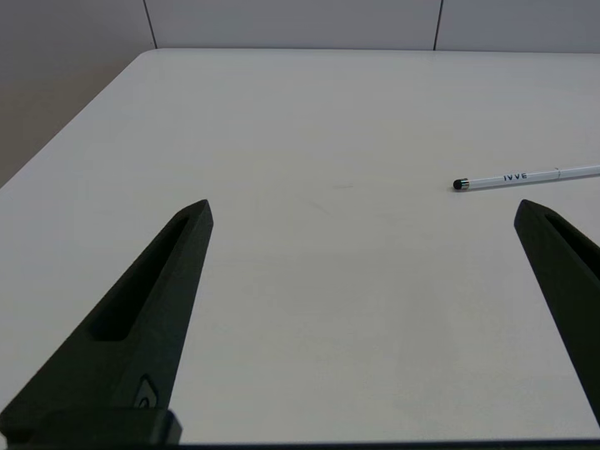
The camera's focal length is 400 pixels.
The surface at 346,209 is at a depth of 30.6 cm.
The z-distance from the camera to the surface at 419,152 is 36.4 cm.
From the lens, the surface at 462,73 is about 50.9 cm away.
The z-distance from the camera to the surface at 555,139 is 37.0 cm.
